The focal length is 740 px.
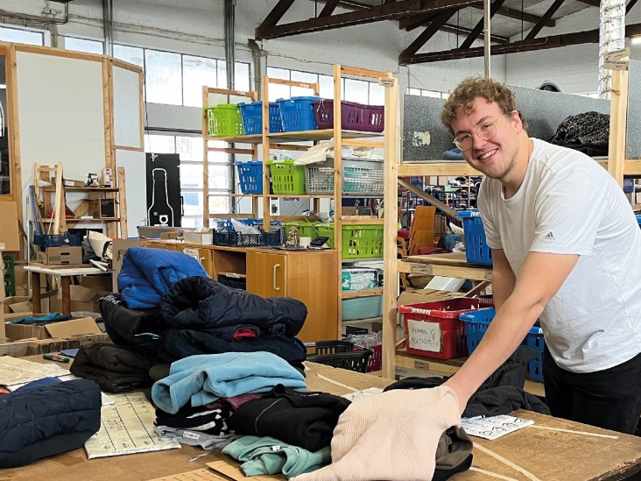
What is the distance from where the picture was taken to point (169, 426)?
1.68 metres

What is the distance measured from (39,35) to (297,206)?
5.09 metres

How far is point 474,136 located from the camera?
1.75 meters

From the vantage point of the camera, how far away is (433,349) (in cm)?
360

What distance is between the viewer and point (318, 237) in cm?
637

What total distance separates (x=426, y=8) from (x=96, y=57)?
546 centimetres

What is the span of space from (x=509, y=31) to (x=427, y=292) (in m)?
12.2

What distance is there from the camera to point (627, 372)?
2003 mm

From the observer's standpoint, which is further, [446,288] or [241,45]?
[241,45]

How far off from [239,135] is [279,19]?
262 inches

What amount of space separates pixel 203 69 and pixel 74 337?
1076cm

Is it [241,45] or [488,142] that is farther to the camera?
[241,45]

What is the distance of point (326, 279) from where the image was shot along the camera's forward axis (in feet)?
19.6

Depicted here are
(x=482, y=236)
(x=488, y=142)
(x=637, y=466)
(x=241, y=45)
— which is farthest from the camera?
(x=241, y=45)

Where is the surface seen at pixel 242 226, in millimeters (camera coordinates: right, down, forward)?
(-737, -132, 7050)

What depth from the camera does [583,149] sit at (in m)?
3.22

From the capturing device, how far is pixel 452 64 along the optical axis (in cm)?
1695

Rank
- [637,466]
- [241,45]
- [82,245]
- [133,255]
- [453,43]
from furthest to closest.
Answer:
[453,43]
[241,45]
[82,245]
[133,255]
[637,466]

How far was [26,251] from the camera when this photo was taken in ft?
28.3

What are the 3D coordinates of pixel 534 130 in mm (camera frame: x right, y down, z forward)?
(1149, -587, 3956)

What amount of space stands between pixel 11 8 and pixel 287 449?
1088cm

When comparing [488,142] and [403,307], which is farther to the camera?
[403,307]

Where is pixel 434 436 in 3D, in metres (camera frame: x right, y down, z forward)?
(0.20, 0.35, 1.31)
